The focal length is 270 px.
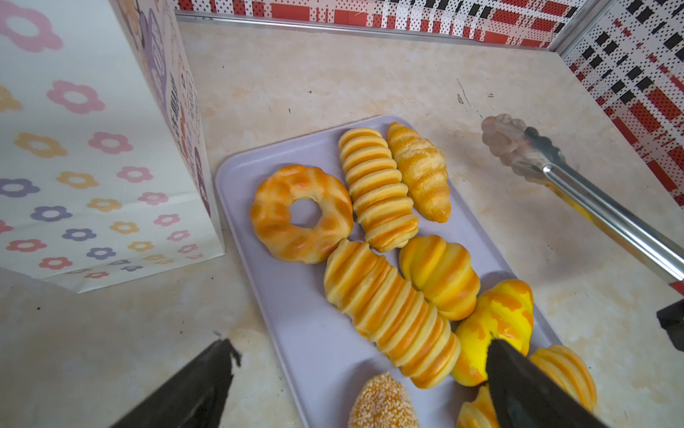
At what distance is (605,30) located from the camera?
1.833ft

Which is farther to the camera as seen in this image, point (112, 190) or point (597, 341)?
point (597, 341)

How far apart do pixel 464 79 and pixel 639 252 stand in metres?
0.379

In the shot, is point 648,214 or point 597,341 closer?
point 597,341

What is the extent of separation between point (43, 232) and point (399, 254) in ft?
0.880

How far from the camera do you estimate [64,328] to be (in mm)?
227

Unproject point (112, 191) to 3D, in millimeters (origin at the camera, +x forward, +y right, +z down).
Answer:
(150, -121, -12)

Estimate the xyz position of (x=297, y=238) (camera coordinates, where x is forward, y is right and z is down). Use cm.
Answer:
(26.0, -4.1, 2.2)

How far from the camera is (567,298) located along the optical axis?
32.5cm

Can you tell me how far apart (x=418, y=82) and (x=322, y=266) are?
0.346 m

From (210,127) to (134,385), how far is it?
0.245m

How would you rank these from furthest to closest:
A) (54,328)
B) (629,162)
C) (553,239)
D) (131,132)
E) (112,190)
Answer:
(629,162) > (553,239) > (54,328) > (112,190) > (131,132)

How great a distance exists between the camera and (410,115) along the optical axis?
0.408 meters

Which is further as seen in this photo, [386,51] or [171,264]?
[386,51]

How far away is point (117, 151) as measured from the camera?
129mm

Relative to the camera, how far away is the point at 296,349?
248mm

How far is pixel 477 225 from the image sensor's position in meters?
0.334

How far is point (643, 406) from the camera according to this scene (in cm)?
28.6

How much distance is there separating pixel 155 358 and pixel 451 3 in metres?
0.703

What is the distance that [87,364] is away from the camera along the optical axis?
0.725 feet

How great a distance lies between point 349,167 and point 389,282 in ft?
0.434

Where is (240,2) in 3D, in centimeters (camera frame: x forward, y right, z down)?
(44.8, -16.9, -33.2)

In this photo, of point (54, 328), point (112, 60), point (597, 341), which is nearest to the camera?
point (112, 60)
